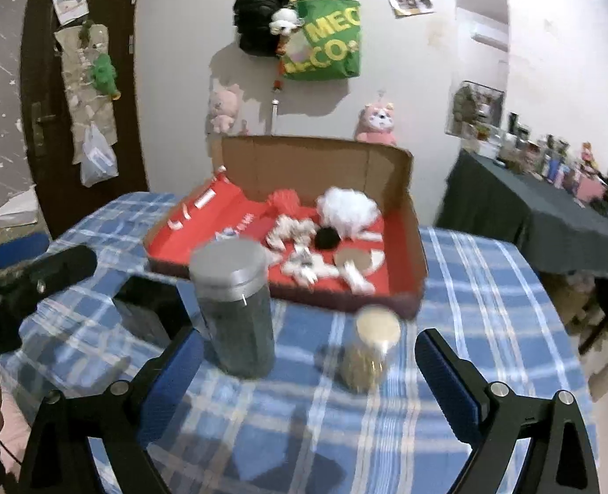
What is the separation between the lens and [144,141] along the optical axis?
4.800 ft

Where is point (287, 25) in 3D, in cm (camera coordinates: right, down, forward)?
(-6.9, -86.3, 79.8)

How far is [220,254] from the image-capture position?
0.191 metres

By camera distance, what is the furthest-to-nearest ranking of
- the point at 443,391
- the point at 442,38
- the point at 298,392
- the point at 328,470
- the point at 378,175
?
the point at 442,38, the point at 378,175, the point at 298,392, the point at 328,470, the point at 443,391

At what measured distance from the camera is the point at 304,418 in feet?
0.668

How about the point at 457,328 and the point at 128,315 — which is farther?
the point at 457,328

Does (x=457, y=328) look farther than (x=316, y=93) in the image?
No

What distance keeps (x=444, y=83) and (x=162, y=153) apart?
1629mm

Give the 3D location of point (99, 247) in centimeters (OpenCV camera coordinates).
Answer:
(-38.3, -0.2, 40.5)

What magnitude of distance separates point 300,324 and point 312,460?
0.149 metres

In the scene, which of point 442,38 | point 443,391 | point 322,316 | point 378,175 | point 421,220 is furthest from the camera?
point 421,220

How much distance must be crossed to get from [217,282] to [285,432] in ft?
0.467

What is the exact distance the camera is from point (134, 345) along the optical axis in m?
0.248

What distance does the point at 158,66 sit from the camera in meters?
1.168

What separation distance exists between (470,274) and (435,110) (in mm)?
1036

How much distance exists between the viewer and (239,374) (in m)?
0.224

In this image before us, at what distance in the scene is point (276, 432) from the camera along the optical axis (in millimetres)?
191

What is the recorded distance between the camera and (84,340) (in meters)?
0.240

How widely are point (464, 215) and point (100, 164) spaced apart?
1.730 metres

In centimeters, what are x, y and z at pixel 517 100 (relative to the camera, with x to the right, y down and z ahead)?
(105.1, -73.7, 88.9)

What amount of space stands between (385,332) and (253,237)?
0.253 metres

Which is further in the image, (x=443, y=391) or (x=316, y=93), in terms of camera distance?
(x=316, y=93)

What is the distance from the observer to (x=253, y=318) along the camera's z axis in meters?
0.194
